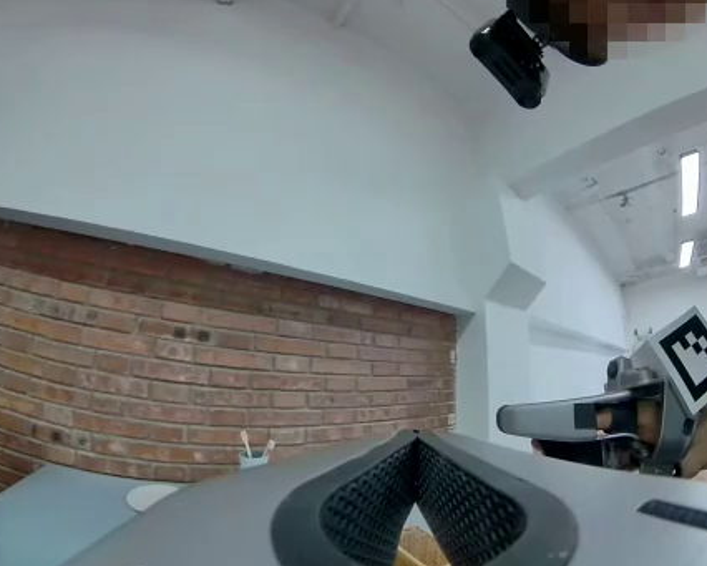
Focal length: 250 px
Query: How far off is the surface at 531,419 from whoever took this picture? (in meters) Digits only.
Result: 0.138
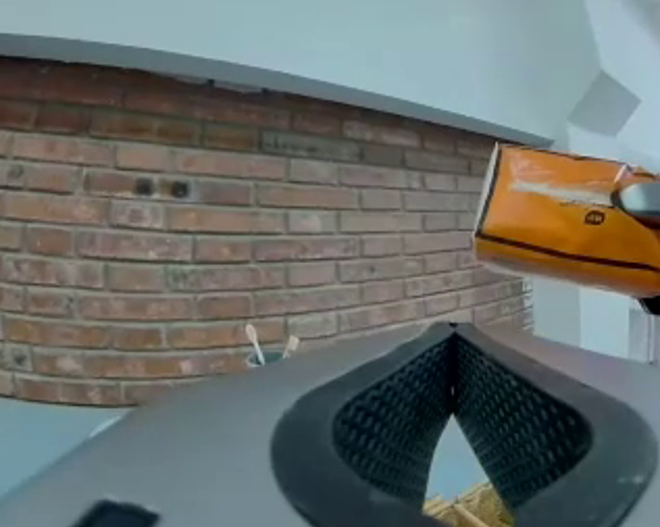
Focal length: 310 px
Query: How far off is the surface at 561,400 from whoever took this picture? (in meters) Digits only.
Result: 0.060
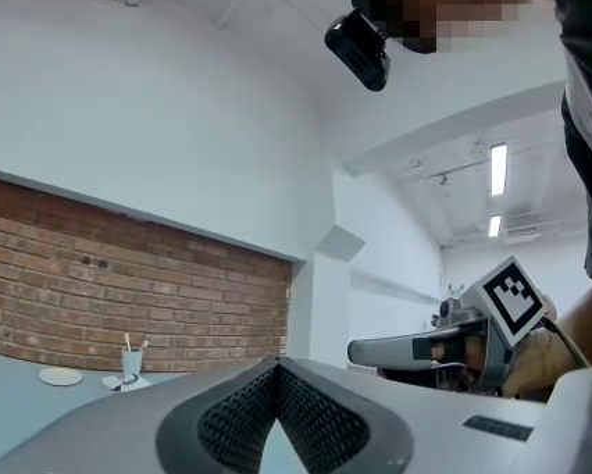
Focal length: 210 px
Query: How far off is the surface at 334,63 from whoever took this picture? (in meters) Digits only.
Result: 1.655
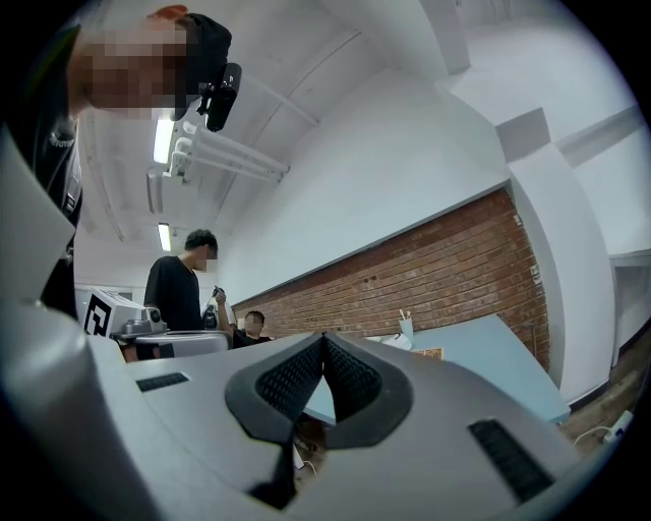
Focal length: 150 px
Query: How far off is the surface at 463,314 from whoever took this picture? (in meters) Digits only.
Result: 0.719
